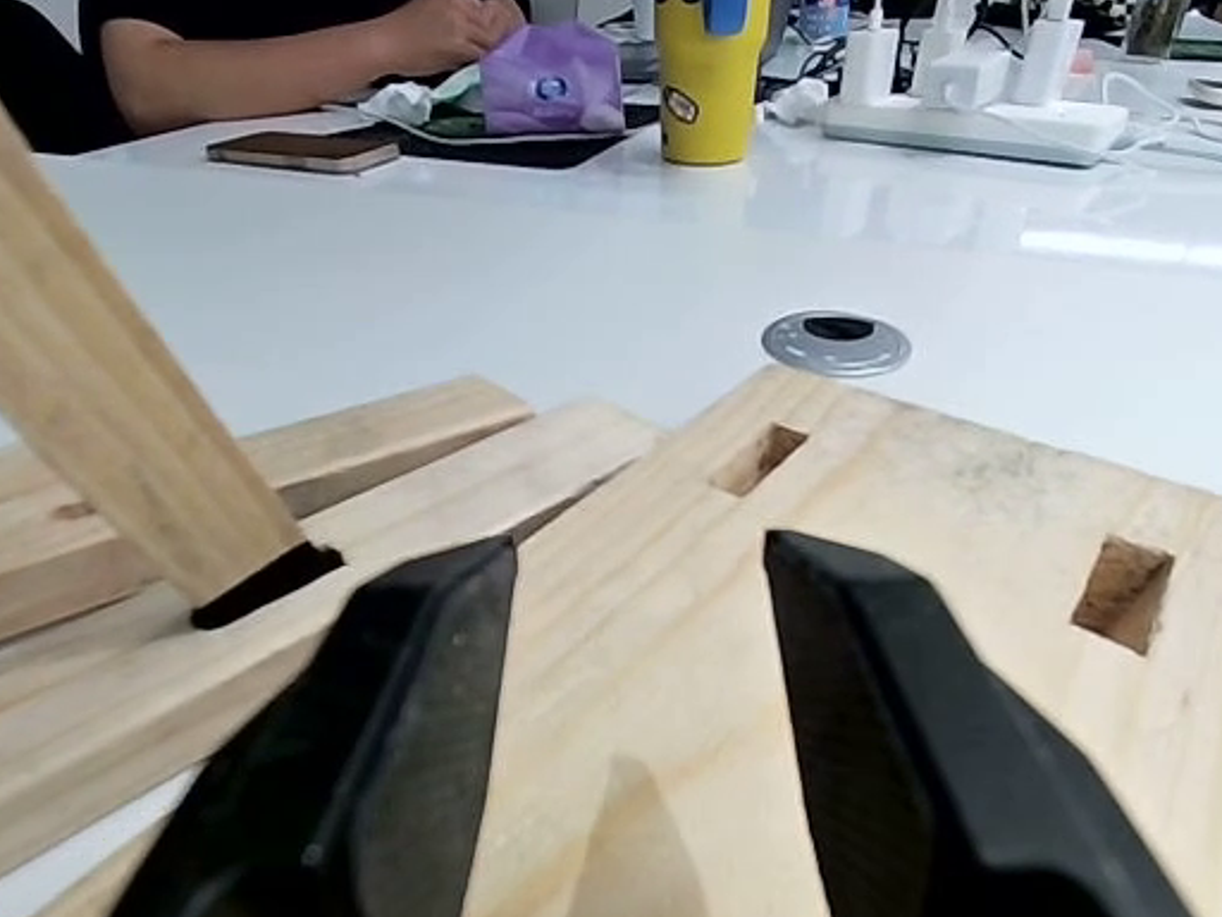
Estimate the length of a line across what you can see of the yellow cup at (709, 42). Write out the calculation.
Actual span: about 7.5 cm
Endpoints: (657, 42), (762, 42)
Span in the image = 762 - 657 = 105 px
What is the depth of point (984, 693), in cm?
6.2
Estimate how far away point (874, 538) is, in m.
0.16
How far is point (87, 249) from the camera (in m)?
0.11
